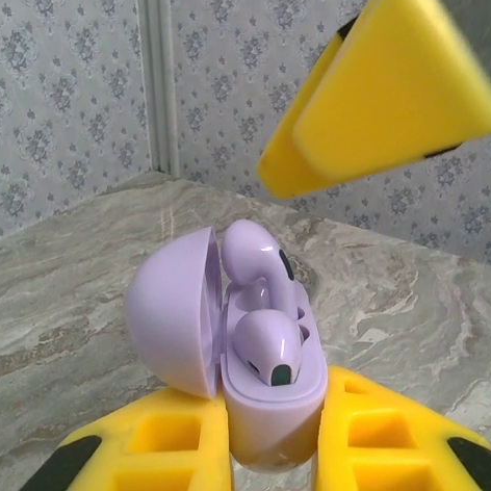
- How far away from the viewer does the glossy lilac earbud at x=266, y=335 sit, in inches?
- Close to 3 in.
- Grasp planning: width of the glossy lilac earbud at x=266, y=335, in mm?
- I'd say 13 mm.
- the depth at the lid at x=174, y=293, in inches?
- Maybe 3 in.
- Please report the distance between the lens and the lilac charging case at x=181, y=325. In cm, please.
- Looks like 7 cm.
